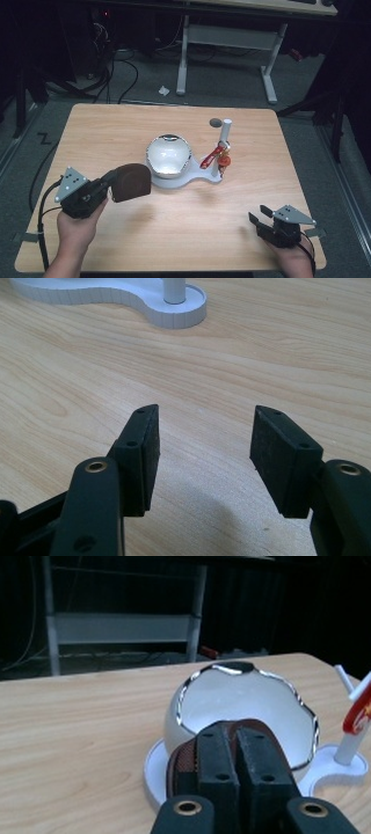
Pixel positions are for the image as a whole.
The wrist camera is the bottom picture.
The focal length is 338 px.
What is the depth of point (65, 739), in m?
0.37
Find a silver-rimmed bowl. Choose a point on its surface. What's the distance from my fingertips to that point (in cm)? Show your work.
Where the fingertips would meet: at (226, 759), depth ≈ 11.4 cm
Silver-rimmed bowl: at (241, 696), depth ≈ 32.8 cm
Forward = object depth − fingertip depth = 32.8 − 11.4 = 21.4 cm
Right of the fingertips ≈ 3.3 cm
Down from the fingertips ≈ -4.6 cm
Distance = √(forward² + right² + down²) = √(21.4² + 3.3² + (-4.6)²) = 22.1 cm
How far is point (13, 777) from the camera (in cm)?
31.3
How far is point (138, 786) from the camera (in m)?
0.33
